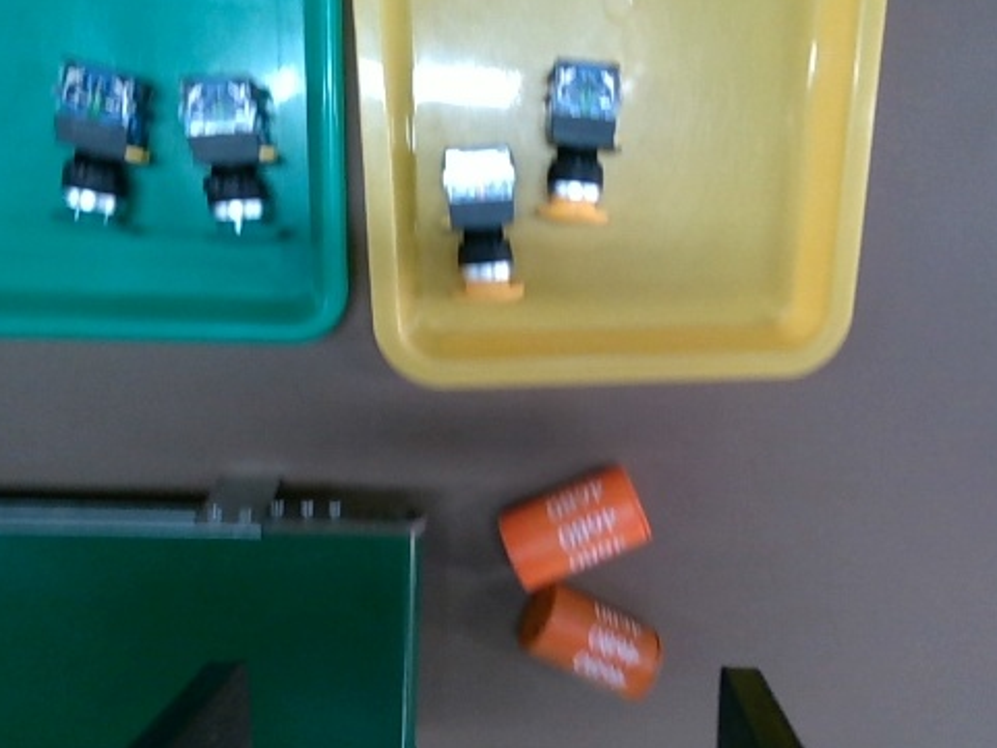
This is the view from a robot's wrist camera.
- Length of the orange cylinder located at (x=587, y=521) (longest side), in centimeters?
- 8.1 cm
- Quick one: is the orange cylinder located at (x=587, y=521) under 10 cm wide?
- Yes
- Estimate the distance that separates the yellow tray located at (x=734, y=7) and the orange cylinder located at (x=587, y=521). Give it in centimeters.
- 29.1 cm
